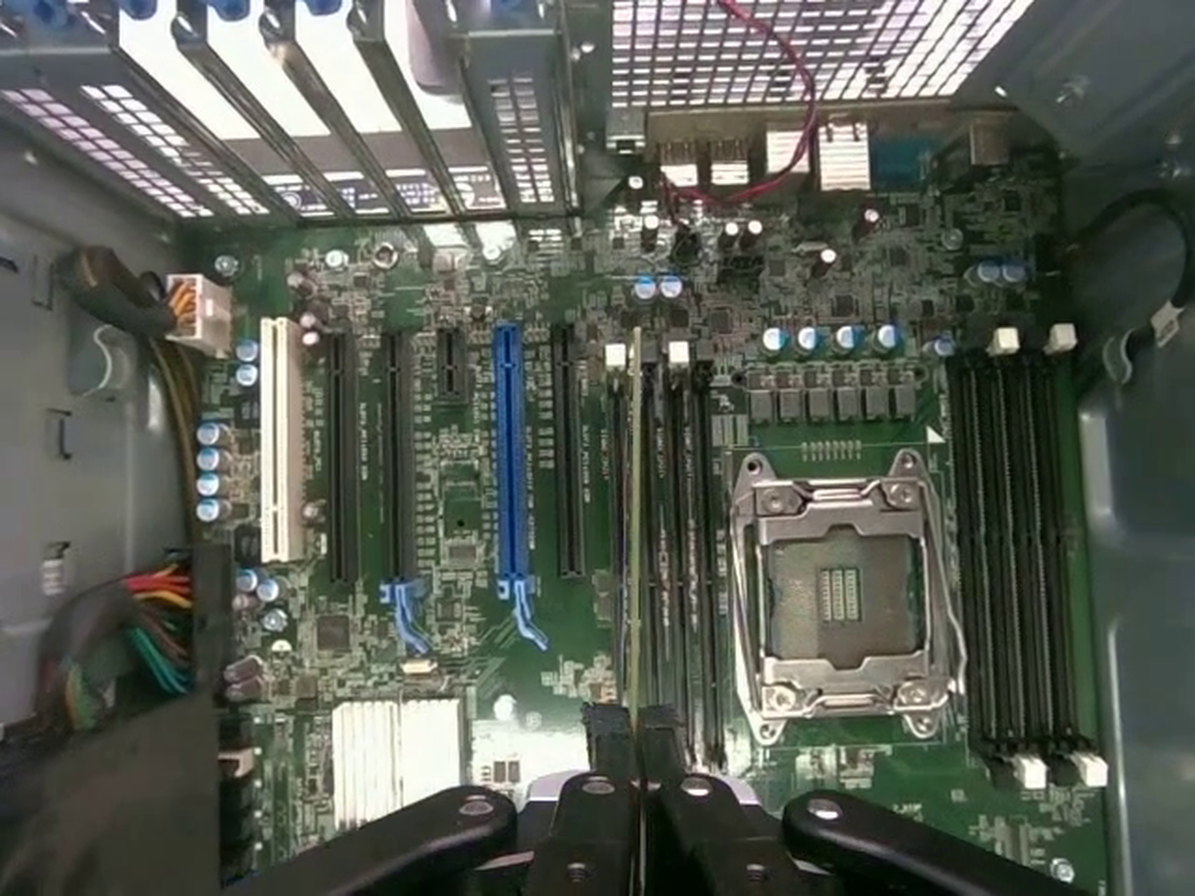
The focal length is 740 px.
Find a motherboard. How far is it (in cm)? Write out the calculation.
Pixel: (736, 467)
Endpoints: (237, 583), (1083, 521)
Size in the image = √((1083 - 237)² + (583 - 521)²) = 848 px
True size ≈ 30.5 cm
Distance from the camera = focal length · true size / size in the image = 740 · 30.5 / 848 = 26.6 cm
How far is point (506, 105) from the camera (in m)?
0.196
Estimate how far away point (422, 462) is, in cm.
26.9
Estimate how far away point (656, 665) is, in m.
0.263
